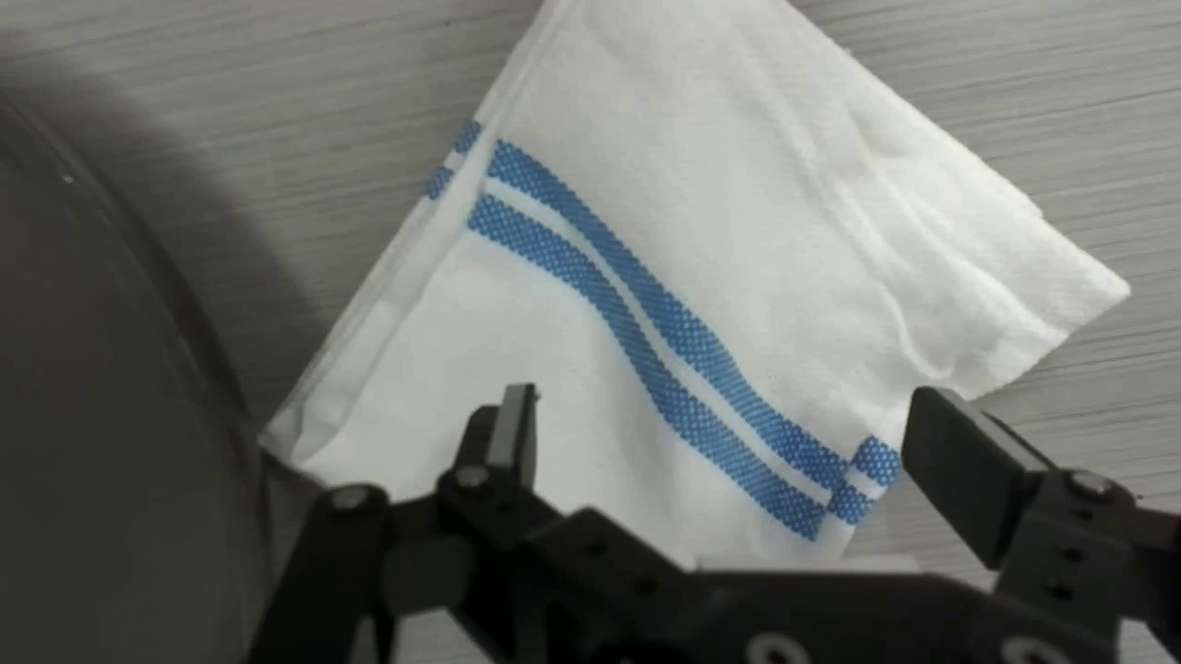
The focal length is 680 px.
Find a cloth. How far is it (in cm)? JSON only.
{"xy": [707, 245], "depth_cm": 17.6}
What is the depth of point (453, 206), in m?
0.18
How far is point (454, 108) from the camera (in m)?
0.18
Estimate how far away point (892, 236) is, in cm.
17.2
